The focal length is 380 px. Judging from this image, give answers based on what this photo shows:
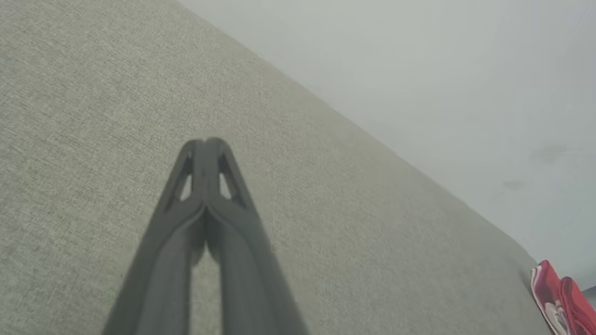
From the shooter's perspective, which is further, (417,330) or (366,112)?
(366,112)

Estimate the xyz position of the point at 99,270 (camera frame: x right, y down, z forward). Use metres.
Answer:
(-0.094, 0.050, 0.170)

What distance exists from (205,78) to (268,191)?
4.74 inches

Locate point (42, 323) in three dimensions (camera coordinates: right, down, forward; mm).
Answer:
(-106, 67, 145)

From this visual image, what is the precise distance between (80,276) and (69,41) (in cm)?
16.7

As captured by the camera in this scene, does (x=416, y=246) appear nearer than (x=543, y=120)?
Yes

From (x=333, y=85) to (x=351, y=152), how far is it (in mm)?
308

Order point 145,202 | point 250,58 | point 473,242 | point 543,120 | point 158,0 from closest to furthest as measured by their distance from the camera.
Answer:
1. point 145,202
2. point 158,0
3. point 250,58
4. point 473,242
5. point 543,120

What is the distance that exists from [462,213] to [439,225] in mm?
110

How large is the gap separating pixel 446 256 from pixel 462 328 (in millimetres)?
82

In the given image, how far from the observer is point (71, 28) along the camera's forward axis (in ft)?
0.786

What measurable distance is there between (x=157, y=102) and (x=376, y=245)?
8.60 inches

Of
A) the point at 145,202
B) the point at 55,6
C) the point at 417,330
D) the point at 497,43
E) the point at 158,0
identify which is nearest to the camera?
the point at 145,202

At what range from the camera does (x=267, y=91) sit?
0.395m

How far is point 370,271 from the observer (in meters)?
0.319

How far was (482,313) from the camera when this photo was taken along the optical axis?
1.356 ft

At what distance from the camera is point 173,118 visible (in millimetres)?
261

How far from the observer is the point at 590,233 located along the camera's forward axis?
1.027 m

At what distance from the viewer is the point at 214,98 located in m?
0.314

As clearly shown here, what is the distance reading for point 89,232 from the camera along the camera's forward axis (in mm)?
174

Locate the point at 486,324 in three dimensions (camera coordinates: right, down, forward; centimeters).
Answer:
(17.5, 14.7, 40.7)

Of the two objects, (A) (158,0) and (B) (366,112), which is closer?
(A) (158,0)

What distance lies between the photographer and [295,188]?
314mm
